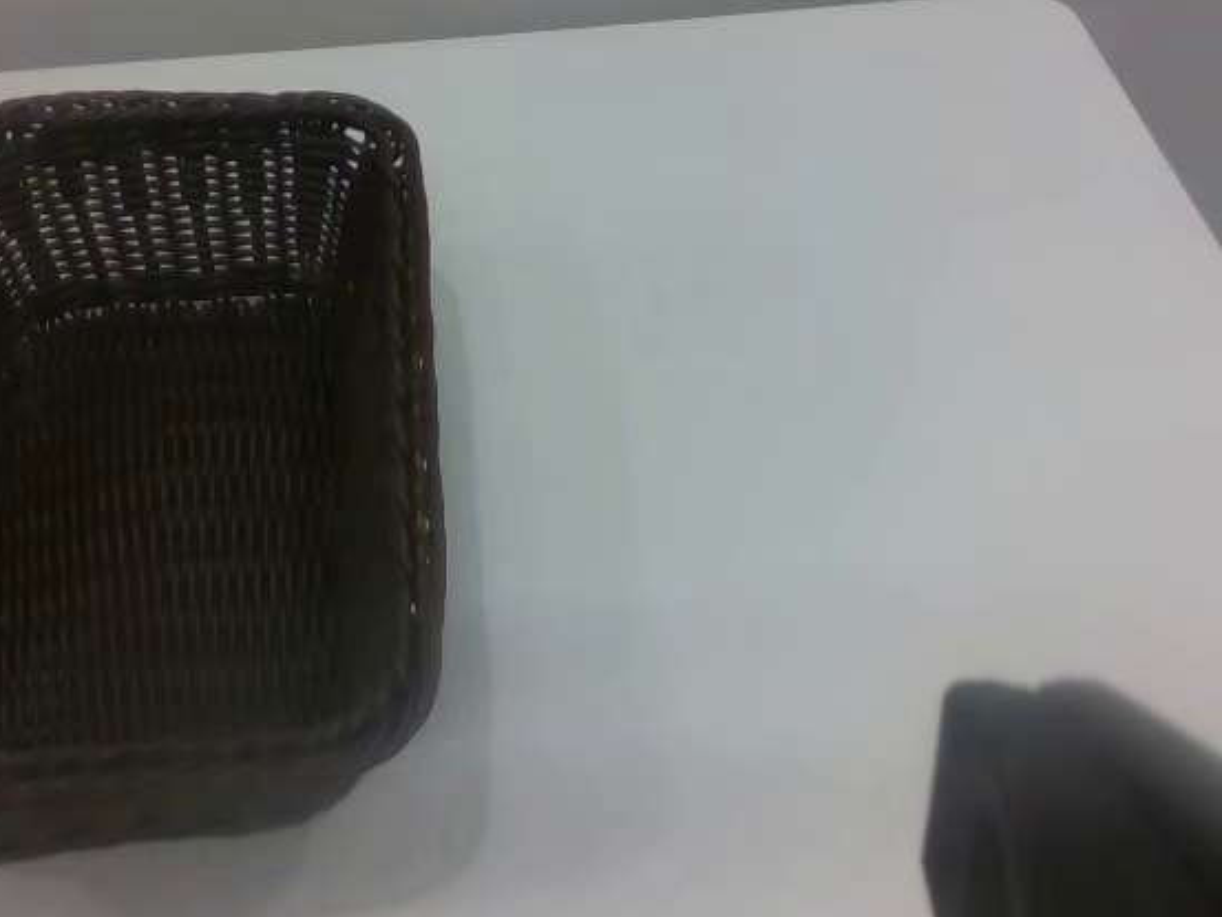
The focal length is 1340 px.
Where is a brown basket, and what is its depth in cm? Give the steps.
Position in the image: (124, 487)
Opposite edges: (125, 93), (125, 838)
Size in the image = 838 - 93 = 745 px
True size ~ 29.0 cm
Depth = focal length * true size / size in the image = 1340 * 29.0 / 745 = 52.2 cm
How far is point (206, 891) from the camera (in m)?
0.45
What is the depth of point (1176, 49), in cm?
86.0
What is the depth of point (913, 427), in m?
0.56
